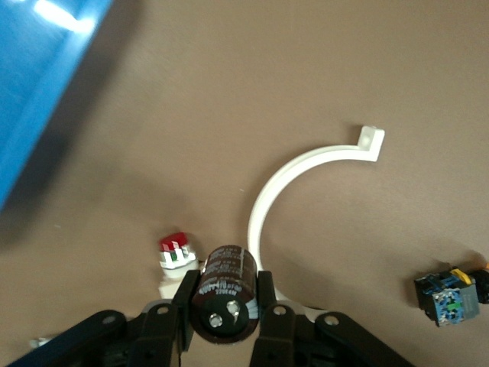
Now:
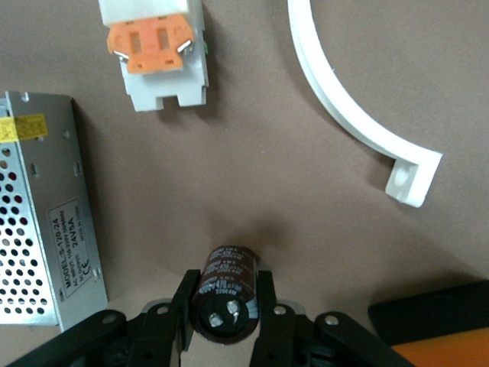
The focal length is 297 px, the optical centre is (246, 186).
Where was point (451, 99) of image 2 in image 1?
[339, 286]
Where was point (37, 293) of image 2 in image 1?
out of view
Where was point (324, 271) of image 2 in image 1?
out of view
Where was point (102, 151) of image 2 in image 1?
hidden
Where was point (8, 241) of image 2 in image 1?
out of view
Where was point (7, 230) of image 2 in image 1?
out of view
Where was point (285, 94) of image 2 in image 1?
hidden
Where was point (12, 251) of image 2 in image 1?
out of view
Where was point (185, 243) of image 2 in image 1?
out of view
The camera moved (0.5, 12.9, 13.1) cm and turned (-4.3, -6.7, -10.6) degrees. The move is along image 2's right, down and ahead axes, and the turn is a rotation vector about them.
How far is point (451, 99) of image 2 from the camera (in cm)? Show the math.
Match in image 1: (339, 286)
Lens distortion: small
With the camera's turn undone = (339, 286) rotated by (4.3, 6.7, 10.6) degrees = (357, 284)
Shift in y = 284 - 99 = 185 px
Pixels from centre = 284 - 186 = 98 px
Depth = (focal length * move down - pixels from centre * move ahead) / shift = (297 * 12.9 - 98 * 13.1) / 185 = (3831.3 - 1283.8) / 185 = 2547.5 / 185 = 13.8 cm
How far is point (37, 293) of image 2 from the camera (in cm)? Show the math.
Match in image 1: out of view, so can't triangulate
Depth by eye: about 14.2 cm
